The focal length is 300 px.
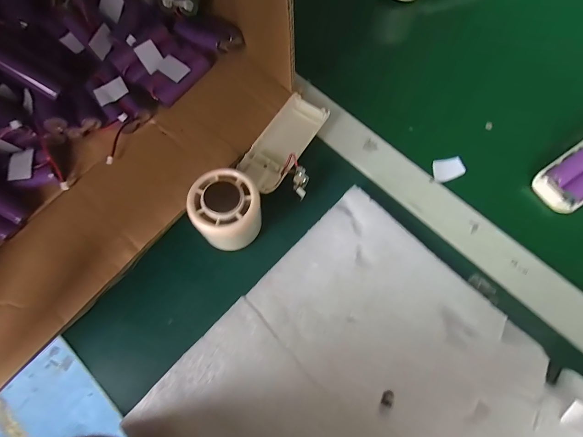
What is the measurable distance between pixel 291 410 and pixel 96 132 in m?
0.318

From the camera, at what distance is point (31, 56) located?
0.289m

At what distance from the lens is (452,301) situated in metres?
0.253

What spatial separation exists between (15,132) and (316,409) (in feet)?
1.171

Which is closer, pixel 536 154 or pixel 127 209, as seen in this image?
pixel 127 209

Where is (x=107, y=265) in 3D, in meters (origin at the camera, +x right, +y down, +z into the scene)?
(-0.163, 0.042, 0.270)

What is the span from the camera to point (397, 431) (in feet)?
0.761

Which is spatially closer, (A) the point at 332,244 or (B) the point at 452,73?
(A) the point at 332,244

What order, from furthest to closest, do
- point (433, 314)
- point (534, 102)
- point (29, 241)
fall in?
point (534, 102) > point (29, 241) > point (433, 314)

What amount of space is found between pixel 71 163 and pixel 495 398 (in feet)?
1.402

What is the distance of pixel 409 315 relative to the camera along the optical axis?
0.826 ft

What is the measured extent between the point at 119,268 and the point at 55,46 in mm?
229

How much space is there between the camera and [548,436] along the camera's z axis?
226 mm

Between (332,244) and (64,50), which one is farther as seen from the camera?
(64,50)

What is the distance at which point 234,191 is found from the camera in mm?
237

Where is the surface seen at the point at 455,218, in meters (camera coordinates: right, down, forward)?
(0.155, 0.000, 0.287)

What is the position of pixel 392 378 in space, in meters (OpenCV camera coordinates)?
(0.081, 0.128, 0.243)

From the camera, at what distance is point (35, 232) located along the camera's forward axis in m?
0.281

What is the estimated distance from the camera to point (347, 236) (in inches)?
10.54

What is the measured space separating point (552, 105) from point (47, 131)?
1.715 ft

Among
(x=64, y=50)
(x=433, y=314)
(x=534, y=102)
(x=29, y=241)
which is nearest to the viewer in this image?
(x=433, y=314)

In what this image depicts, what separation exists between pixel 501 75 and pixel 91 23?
0.443m

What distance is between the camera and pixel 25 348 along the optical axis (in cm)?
25.4
